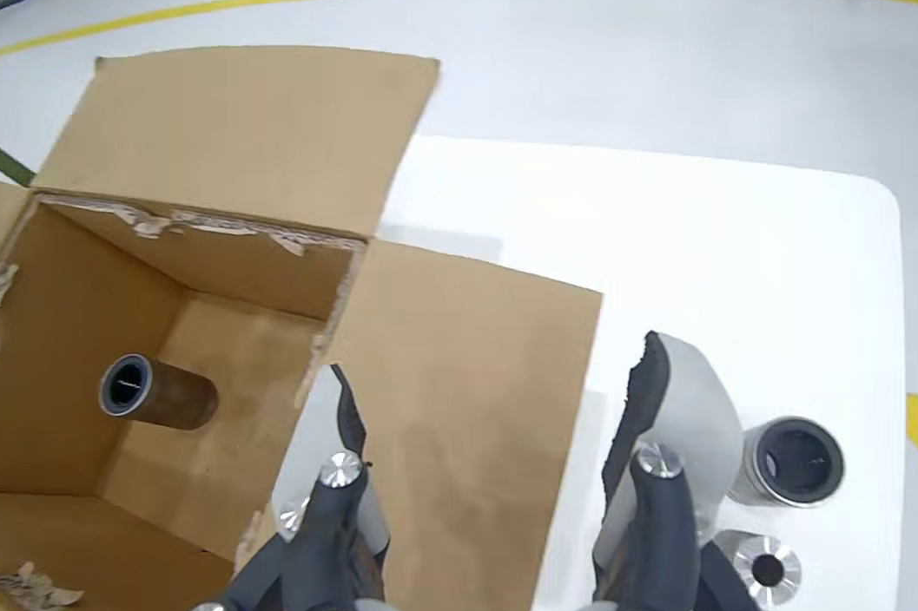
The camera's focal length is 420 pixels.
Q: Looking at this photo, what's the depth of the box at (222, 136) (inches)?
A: approximately 9.5 in
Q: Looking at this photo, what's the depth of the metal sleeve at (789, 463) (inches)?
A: approximately 10.4 in
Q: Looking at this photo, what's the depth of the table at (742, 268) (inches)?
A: approximately 13.4 in
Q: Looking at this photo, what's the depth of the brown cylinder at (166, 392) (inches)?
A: approximately 12.6 in
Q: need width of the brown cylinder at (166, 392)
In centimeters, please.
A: approximately 4.9 cm
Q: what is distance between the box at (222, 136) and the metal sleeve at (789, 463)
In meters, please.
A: approximately 0.417 m
